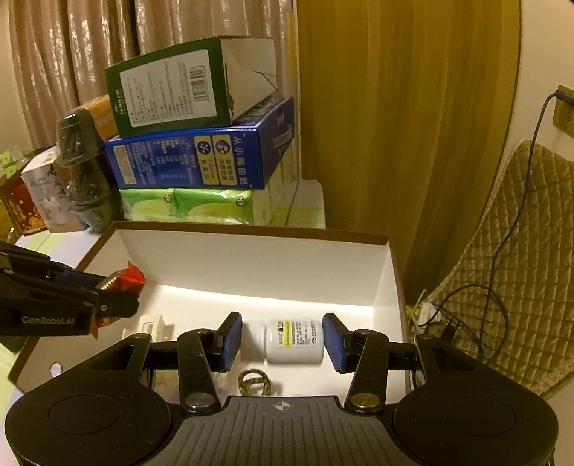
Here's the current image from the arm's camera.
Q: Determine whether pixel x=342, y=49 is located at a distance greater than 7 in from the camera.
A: yes
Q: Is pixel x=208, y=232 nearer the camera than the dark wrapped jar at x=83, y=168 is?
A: yes
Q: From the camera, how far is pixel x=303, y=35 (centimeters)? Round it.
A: 42 cm
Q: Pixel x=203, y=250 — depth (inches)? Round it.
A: 13 in
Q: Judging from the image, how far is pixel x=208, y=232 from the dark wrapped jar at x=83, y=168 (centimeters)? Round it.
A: 33 cm
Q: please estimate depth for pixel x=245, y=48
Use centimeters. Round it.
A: 34 cm
